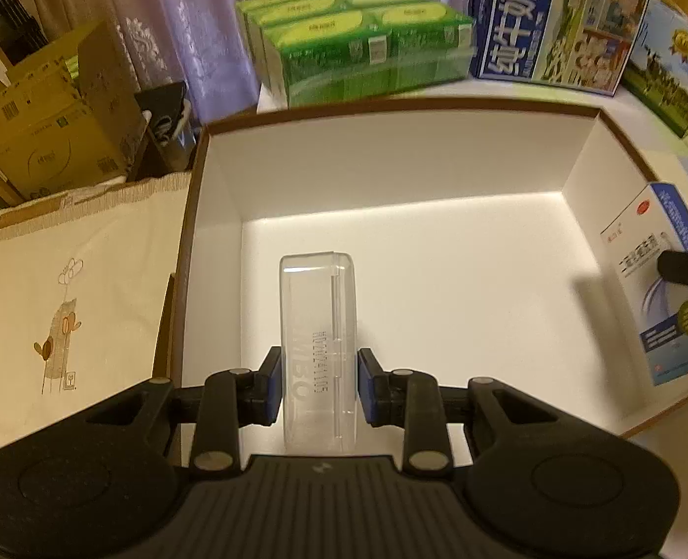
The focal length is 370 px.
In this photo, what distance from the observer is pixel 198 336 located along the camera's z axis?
0.597ft

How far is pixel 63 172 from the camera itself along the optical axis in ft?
2.460

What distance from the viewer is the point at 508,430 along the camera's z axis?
0.226ft

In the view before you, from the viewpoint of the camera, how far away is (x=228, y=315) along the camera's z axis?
24.7 centimetres

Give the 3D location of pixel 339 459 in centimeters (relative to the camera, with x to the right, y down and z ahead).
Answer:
(0.0, 3.4, 6.3)

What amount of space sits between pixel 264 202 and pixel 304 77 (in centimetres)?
15.8

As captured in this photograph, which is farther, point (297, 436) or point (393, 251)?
point (393, 251)

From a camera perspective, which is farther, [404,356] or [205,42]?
[205,42]

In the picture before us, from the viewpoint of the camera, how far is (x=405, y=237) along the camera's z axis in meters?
0.319

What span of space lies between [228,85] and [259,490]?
163.7cm

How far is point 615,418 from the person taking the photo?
8.87 inches

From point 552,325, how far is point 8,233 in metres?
1.225

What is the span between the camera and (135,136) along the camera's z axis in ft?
2.949

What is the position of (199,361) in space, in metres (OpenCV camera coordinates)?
(-0.075, 0.044, 0.180)

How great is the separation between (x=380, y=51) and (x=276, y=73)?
0.120 m

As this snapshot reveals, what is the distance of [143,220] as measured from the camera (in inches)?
27.42

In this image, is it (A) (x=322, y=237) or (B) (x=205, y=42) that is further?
(B) (x=205, y=42)
